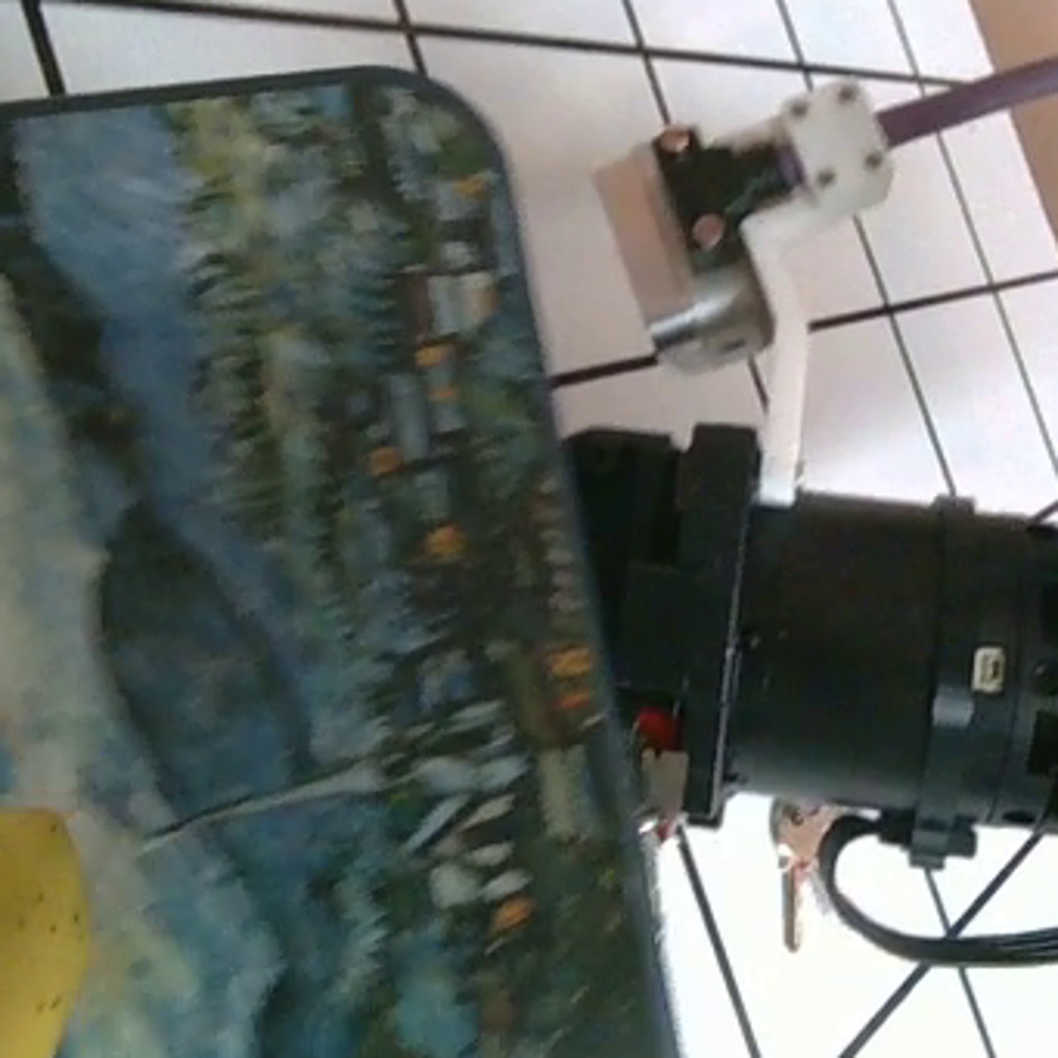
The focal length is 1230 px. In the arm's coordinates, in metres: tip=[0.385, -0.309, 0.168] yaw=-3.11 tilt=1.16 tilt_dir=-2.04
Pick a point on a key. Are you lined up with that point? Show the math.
Key: pixel (795, 842)
Going straight down, the gripper lands at: (312, 918)
Offset right in the picture ≈ 0.211 m
Offset up in the picture ≈ 0.039 m
Picture right, in the arm's axes = (cos(yaw), sin(yaw)) = (cos(-3.11), sin(-3.11)) = (-1.000, -0.032)
Picture up, in the arm's axes = (-sin(yaw), cos(yaw)) = (0.032, -1.000)
Move = offset right × picture right + offset up × picture up = 0.211 × (-1.000, -0.032) + 0.039 × (0.032, -1.000) = (-0.210, -0.046) m
Target = tip + move = (0.385, -0.309) + (-0.210, -0.046) = (0.175, -0.355) m
Distance to move = √((-0.210)² + (-0.046)²) = 0.215 m
Lined up (within 0.02 m)? 0.215 ≥ 0.02, so no
